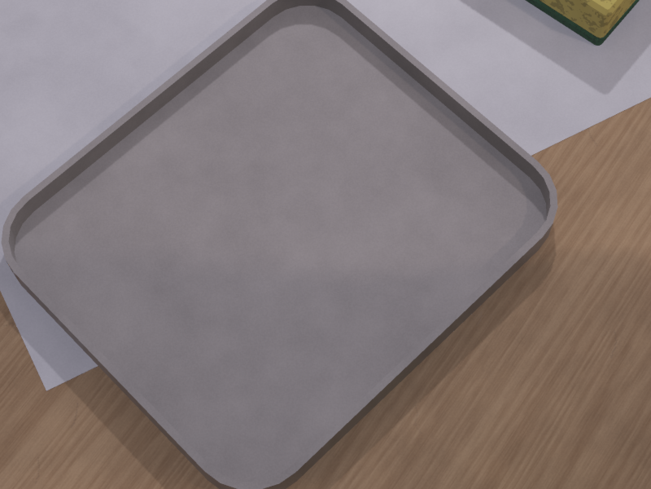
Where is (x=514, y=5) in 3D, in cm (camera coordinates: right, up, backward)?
(9.5, 12.0, -67.3)

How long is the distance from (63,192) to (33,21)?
0.330ft

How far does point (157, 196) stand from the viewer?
62.6 centimetres

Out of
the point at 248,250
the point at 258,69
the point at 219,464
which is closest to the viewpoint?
the point at 219,464

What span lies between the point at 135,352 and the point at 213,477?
0.071 metres

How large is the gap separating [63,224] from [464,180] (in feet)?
0.617

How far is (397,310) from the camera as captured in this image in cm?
60.1

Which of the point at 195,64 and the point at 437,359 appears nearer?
the point at 437,359

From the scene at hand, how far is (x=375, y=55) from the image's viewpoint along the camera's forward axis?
0.657 metres

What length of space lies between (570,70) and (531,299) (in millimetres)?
124

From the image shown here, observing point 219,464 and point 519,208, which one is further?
point 519,208

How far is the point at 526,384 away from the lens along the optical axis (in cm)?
59.0

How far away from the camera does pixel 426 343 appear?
1.910 ft

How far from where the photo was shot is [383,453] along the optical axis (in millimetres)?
577

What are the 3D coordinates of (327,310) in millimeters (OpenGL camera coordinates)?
(1, -30, -601)

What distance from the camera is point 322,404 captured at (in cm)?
58.3

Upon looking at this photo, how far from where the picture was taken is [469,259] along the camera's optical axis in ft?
2.006
